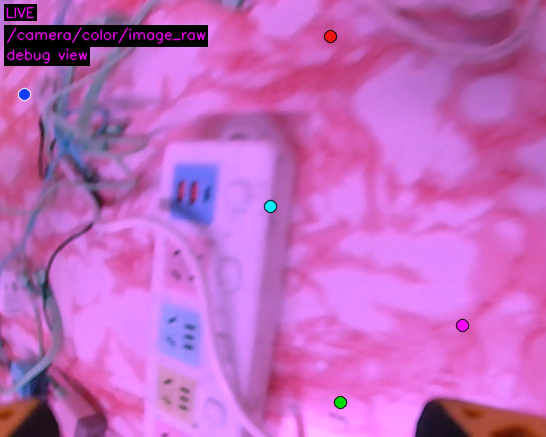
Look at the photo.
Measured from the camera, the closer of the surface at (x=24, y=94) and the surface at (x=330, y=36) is the surface at (x=330, y=36).
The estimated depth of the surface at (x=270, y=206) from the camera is 21.5 centimeters.
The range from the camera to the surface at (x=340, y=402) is 21.8 centimeters.
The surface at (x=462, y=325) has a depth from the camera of 18.9 centimeters.
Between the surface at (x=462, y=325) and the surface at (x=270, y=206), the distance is 11.7 centimeters.
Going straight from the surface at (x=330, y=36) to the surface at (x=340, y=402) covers 21.1 centimeters.
